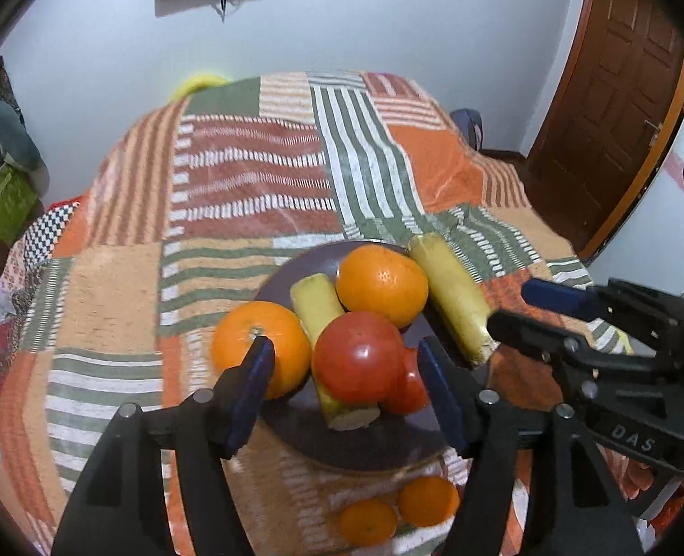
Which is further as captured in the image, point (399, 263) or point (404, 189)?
point (404, 189)

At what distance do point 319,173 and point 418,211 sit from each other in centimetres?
13.2

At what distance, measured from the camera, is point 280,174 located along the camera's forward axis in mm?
305

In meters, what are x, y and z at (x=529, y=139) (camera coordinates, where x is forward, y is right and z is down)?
(1.594, 1.453, -1.065)

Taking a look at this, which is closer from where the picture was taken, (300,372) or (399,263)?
(300,372)

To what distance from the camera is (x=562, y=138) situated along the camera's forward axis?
1.313m

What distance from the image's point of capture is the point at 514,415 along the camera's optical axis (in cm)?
6.4

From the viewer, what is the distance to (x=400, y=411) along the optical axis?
162mm

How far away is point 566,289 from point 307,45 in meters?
1.188

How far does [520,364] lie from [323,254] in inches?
7.90

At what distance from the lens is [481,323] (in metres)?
0.177

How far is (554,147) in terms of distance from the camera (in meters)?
1.412

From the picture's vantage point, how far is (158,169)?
27.0cm

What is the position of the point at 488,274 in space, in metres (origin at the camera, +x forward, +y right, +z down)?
(0.254, 0.147, -0.003)

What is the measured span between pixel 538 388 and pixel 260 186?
34.0 centimetres

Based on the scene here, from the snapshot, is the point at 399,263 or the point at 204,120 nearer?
the point at 399,263

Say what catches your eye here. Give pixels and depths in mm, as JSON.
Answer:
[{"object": "red apple", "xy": [357, 358], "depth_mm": 131}, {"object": "plate", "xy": [373, 449], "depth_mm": 159}]

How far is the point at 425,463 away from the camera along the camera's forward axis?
0.148m
